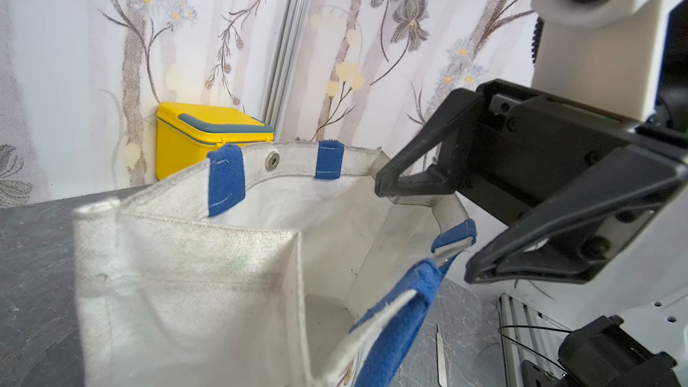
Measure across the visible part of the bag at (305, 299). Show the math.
Physical size ≈ 14.6 cm
Endpoints: (76, 303), (433, 297)
Apparent size = √((433 - 76)² + (303 - 297)²) = 357 px
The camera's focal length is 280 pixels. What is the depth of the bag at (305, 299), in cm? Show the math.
Distance = focal length · physical size / apparent size = 280 · 14.6 / 357 = 11.5 cm
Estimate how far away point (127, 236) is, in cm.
10.5
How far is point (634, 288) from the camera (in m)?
0.487
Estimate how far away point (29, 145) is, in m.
0.386
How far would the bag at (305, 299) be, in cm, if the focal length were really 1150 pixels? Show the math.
Distance = focal length · physical size / apparent size = 1150 · 14.6 / 357 = 47.0 cm
